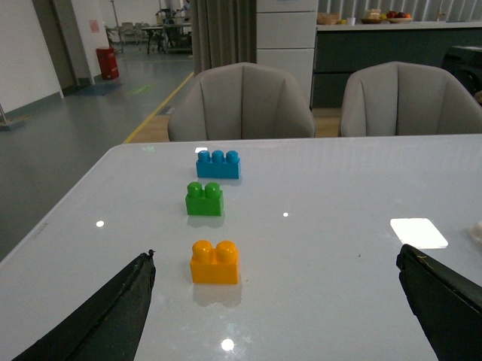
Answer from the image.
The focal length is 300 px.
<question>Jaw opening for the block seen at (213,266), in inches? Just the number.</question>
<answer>2.5</answer>
